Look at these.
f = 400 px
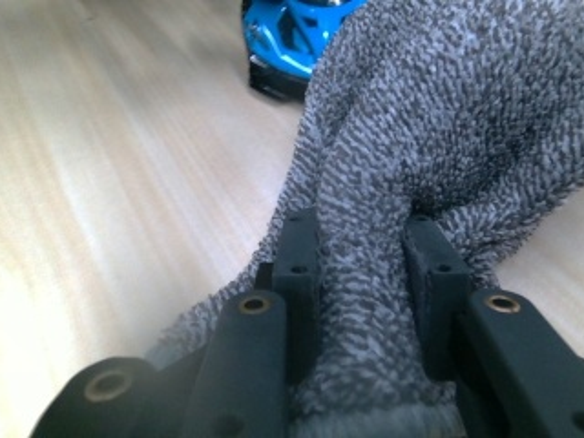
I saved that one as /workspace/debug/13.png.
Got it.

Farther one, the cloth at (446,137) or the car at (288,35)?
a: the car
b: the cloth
a
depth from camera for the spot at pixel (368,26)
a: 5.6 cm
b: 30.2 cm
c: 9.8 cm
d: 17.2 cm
c
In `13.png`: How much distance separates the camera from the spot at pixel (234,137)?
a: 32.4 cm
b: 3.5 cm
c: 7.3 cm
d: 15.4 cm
d
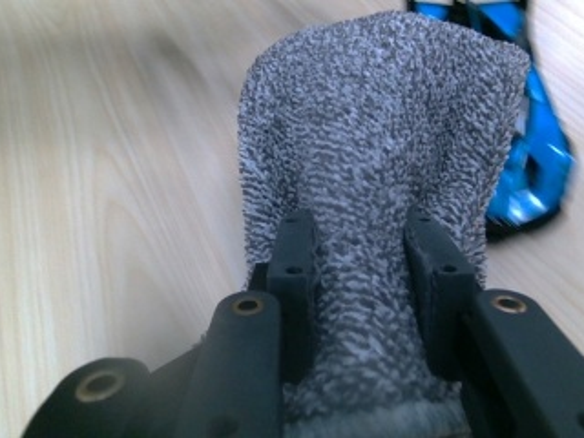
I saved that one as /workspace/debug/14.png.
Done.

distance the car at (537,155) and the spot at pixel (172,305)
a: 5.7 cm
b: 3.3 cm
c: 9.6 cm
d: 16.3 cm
d
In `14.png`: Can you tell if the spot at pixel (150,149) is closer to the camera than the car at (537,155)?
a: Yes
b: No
b
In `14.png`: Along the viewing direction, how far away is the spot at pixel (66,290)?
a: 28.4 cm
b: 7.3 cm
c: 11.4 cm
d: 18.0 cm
d
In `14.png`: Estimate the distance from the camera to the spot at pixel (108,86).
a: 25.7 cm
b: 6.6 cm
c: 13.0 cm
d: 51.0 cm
a
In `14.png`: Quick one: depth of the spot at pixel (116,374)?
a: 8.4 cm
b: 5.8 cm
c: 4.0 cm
b
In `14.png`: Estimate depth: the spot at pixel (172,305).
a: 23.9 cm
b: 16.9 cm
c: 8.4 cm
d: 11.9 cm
b
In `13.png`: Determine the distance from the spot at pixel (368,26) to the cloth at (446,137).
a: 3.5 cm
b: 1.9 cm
a
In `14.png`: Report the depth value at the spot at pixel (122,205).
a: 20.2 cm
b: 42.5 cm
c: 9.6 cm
a
